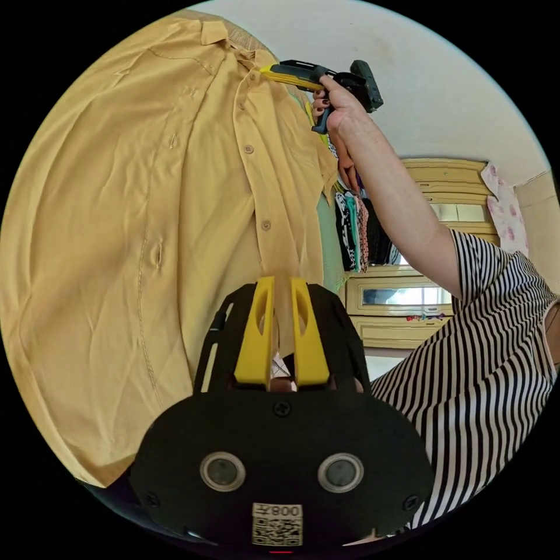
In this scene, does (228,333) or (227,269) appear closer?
(228,333)

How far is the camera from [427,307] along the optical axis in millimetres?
1224

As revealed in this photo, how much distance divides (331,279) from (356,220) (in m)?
0.358

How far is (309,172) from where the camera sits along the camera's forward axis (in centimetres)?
32.0

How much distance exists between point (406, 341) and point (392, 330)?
0.222 meters

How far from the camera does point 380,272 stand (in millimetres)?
1421

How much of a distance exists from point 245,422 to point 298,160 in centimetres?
40.8

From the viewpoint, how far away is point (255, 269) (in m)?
0.190

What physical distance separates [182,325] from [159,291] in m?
0.032

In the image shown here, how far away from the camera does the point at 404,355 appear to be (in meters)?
1.345

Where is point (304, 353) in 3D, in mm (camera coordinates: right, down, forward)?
(11, 31, 72)

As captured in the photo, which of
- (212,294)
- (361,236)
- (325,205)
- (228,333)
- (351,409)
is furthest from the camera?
(361,236)

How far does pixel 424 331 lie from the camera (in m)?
1.258

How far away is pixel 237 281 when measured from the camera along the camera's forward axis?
6.60 inches

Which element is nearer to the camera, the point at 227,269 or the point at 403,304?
the point at 227,269

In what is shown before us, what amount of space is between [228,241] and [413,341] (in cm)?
195.5

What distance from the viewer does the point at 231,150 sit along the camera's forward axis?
15.7cm

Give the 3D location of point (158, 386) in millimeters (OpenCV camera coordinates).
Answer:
(-96, 77, 90)

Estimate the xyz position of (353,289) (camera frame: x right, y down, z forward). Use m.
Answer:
(0.721, 0.036, 1.556)

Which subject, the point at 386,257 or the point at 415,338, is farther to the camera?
the point at 415,338

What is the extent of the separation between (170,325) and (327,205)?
0.581 meters

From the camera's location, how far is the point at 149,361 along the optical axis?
0.287 feet

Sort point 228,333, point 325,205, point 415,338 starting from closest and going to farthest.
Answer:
point 228,333 < point 325,205 < point 415,338
